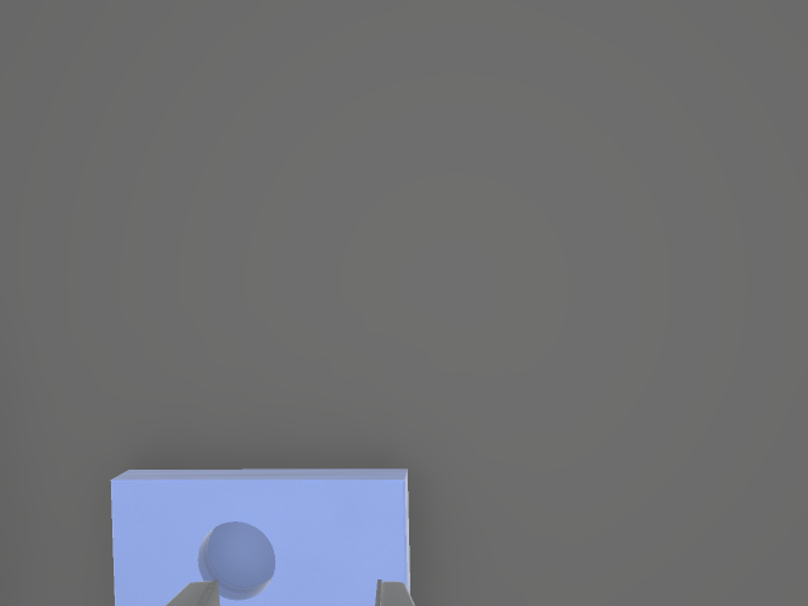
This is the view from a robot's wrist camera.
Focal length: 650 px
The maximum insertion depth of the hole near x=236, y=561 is 7 mm.
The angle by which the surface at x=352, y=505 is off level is 0 deg.
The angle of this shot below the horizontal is 86 deg.
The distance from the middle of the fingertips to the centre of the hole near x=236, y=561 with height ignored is 21 mm.
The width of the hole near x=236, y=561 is 19 mm.
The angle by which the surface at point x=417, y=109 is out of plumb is 90 deg.
